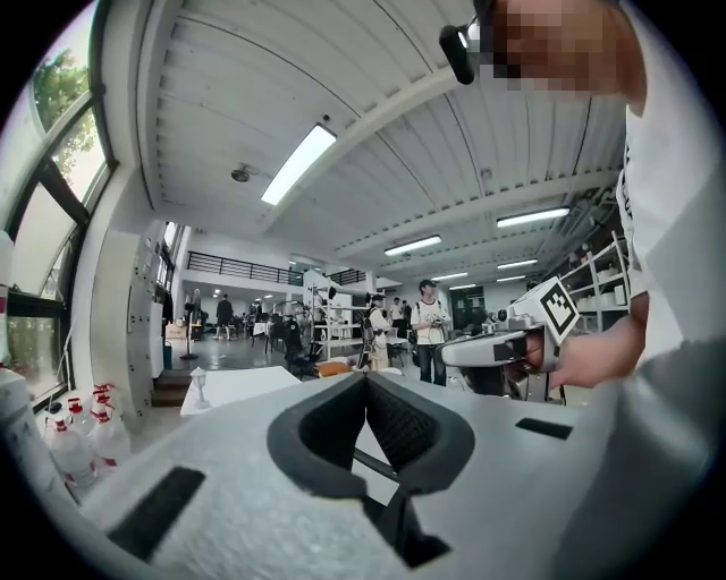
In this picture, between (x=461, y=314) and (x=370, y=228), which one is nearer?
(x=370, y=228)

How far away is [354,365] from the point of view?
122.16 inches

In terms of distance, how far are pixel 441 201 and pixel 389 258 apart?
2418mm

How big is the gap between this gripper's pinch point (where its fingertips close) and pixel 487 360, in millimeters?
141

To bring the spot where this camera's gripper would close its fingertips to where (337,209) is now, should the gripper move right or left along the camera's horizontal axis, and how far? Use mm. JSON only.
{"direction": "left", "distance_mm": 418}

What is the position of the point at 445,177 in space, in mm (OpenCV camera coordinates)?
(1091, -1481, 1895)

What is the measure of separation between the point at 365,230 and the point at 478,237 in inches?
105.17

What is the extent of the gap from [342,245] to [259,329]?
3.20 meters

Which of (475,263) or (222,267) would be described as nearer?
(222,267)

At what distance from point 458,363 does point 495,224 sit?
404.8 centimetres

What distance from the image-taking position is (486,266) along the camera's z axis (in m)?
4.58

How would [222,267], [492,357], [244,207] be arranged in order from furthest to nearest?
[222,267]
[244,207]
[492,357]

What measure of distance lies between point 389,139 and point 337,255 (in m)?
3.14

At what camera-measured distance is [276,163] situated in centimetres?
160.1

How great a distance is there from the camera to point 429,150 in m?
1.51

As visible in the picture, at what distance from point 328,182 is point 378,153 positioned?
78.3 centimetres

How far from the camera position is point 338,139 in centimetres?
134.9

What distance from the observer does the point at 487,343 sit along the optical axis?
16.2cm

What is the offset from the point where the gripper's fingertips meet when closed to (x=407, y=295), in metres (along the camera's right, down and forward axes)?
(1.342, 0.126, 4.886)

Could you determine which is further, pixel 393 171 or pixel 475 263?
pixel 475 263

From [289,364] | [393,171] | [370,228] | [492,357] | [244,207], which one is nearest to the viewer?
[492,357]

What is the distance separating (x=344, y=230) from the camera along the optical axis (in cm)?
337.2

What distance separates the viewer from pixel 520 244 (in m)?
3.45

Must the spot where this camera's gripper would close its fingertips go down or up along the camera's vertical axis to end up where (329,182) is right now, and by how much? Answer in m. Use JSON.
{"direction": "up", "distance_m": 1.482}

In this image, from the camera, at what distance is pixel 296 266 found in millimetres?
4866

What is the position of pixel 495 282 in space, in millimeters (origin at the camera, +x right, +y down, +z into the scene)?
(4159, -204, 4589)

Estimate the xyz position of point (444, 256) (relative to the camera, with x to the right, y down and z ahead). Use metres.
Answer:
(2.276, -0.911, 4.470)
